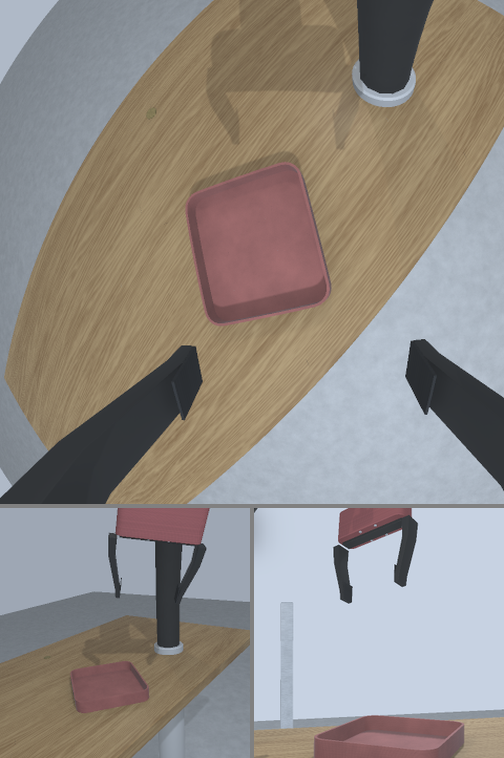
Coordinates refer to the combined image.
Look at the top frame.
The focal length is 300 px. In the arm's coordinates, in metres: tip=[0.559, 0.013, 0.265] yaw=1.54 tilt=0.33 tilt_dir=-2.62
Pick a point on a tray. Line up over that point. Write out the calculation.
Tray: pixel (256, 247)
Where the gripper would land: (336, 309)
Gap right in the picture: about -0.100 m
Gap up in the picture: about 0.082 m
Picture right, in the arm's axes = (cos(yaw), sin(yaw)) = (cos(1.54), sin(1.54)) = (0.031, 1.000)
Picture up, in the arm's axes = (-sin(yaw), cos(yaw)) = (-1.000, 0.031)
Move = gap right * picture right + gap up * picture up = -0.100 * (0.031, 1.000) + 0.082 * (-1.000, 0.031) = (-0.085, -0.097) m
Target = tip + move = (0.559, 0.013) + (-0.085, -0.097) = (0.474, -0.084) m
Length of the move = sqrt((-0.085)^2 + (-0.097)^2) = 0.129 m
Already lined up (within 0.02 m)? 0.129 >= 0.02, so no
